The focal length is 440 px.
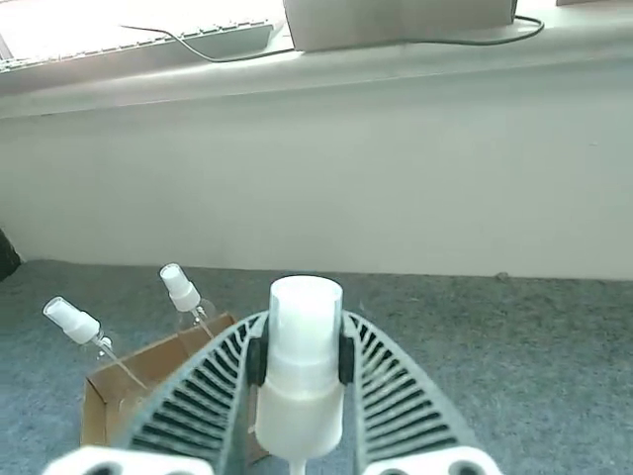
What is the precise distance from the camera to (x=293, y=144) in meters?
0.482

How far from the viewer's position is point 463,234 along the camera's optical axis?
1.612ft

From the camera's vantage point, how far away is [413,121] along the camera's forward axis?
431 mm

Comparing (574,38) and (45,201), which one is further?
(45,201)

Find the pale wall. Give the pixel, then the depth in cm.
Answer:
(396, 168), 46.6 cm

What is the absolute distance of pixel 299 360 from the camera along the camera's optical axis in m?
0.118

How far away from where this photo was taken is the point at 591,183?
42.2 centimetres

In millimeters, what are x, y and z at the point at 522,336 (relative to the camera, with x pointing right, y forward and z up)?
(190, 435, -96)

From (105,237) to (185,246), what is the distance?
13.2 centimetres

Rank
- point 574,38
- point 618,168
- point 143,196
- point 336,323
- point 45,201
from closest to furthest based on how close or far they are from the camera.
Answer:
point 336,323 → point 574,38 → point 618,168 → point 143,196 → point 45,201

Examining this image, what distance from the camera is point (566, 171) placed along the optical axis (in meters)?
0.422

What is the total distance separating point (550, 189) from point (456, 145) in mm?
101

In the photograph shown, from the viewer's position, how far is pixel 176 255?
638 millimetres

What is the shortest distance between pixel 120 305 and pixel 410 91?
0.457 metres

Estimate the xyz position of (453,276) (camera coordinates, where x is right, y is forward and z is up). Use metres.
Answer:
(0.148, 0.525, -0.045)

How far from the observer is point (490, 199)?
18.06 inches

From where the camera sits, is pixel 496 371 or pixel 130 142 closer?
pixel 496 371

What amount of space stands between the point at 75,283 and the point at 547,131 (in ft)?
2.124
